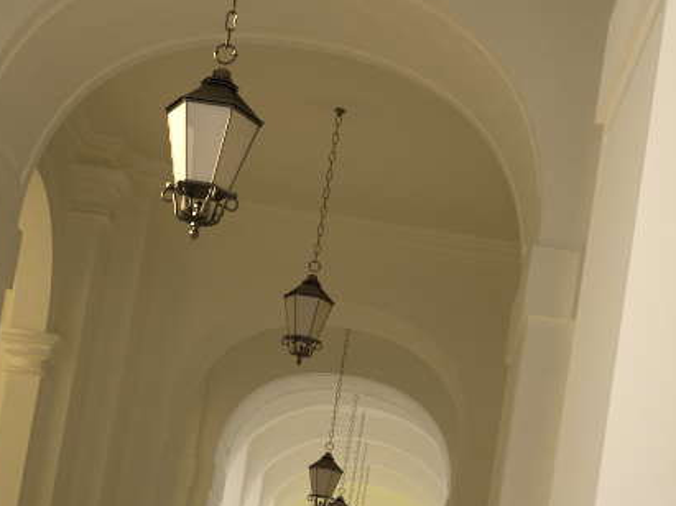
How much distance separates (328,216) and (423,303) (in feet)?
5.08

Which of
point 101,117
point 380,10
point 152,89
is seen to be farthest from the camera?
point 101,117

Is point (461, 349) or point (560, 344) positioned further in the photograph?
point (461, 349)

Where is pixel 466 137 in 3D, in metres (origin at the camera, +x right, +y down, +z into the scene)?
(1.26, -1.10, 14.61)

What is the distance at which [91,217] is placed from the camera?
16.1 meters

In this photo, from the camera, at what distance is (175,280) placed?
58.3 feet

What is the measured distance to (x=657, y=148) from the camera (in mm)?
4301

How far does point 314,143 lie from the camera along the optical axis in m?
15.5

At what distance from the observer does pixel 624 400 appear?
4098 millimetres

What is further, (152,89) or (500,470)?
(152,89)

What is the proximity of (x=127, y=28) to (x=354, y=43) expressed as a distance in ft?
5.14

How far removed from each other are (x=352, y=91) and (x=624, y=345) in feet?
32.9

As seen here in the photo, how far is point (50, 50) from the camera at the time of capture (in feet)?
32.6

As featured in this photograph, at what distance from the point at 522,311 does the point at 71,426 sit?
8.19m

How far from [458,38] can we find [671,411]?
5828mm

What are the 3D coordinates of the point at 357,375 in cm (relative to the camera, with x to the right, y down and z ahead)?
(30, 185, 2195)

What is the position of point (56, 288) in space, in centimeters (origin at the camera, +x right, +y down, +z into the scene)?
(-301, 40, 1569)

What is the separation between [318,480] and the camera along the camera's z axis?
1975cm

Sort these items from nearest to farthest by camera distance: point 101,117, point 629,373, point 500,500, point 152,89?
point 629,373 → point 500,500 → point 152,89 → point 101,117

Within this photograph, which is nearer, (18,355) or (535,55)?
(535,55)

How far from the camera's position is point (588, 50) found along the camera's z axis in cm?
925

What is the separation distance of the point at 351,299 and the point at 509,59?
861cm

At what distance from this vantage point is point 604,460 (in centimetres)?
405
